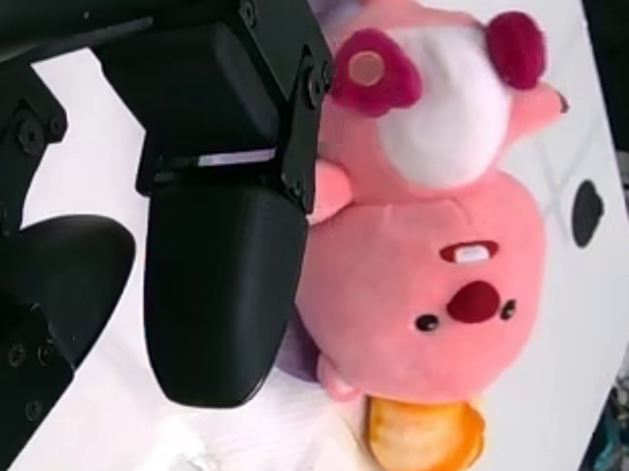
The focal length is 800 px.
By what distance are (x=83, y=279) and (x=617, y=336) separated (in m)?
0.779

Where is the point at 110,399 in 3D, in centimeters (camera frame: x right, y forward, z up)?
(-8.4, 32.5, -6.8)

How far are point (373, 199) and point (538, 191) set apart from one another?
12.48 inches

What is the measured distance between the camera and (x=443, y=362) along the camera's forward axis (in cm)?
36.6

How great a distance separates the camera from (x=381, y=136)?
0.336m

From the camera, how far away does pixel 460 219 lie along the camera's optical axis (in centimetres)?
34.7

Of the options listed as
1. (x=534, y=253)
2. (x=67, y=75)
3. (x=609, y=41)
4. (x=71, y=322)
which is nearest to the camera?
(x=71, y=322)

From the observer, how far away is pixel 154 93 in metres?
0.122

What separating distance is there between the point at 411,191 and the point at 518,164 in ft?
0.924

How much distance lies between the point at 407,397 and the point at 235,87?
284 millimetres

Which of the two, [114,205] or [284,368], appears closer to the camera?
[114,205]

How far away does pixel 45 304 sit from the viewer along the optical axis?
0.106m

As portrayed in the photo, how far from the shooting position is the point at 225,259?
112mm

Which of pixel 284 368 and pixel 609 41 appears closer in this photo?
pixel 284 368

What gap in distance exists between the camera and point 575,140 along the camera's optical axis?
681 millimetres

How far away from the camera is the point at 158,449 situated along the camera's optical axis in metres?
0.351

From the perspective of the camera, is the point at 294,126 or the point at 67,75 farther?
the point at 67,75

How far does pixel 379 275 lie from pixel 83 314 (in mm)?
246

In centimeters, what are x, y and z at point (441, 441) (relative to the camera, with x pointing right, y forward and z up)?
(7.0, 46.4, -11.5)

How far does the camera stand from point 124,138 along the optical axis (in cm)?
31.4

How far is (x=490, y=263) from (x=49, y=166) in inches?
7.39

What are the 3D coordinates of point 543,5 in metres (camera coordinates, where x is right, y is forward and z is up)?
(0.167, 0.608, 0.171)

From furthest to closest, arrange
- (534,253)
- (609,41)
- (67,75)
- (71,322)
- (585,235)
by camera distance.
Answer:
1. (609,41)
2. (585,235)
3. (534,253)
4. (67,75)
5. (71,322)
